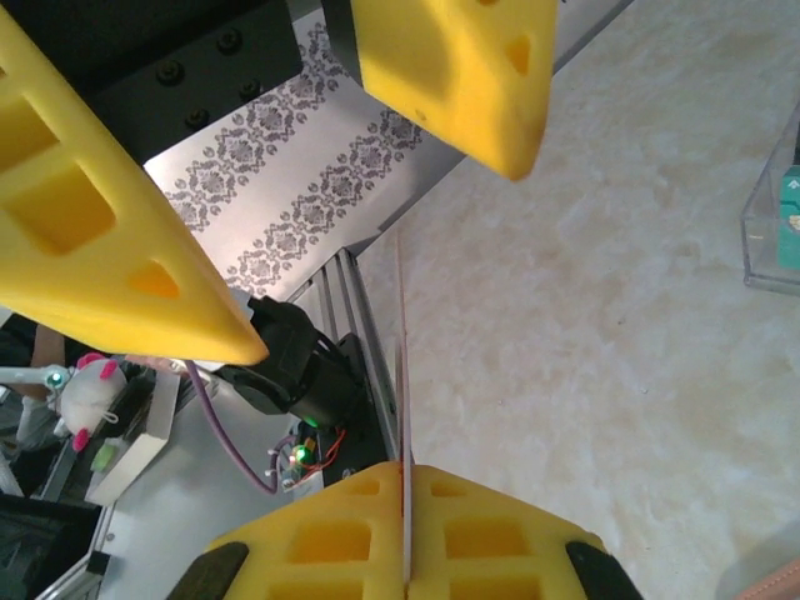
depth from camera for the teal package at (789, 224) Approximately 10.7 inches.
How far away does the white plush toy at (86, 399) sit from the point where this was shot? Approximately 29.7 inches.
